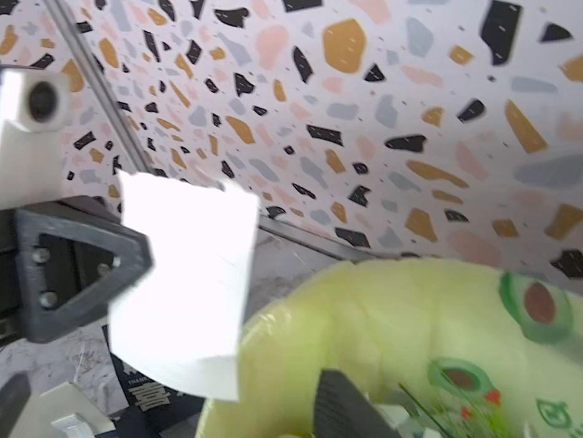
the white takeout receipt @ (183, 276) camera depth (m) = 0.17
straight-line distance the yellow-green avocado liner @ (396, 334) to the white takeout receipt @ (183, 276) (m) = 0.23
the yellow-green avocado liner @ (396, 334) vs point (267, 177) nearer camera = yellow-green avocado liner @ (396, 334)
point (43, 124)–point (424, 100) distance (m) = 0.41
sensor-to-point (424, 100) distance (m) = 0.50
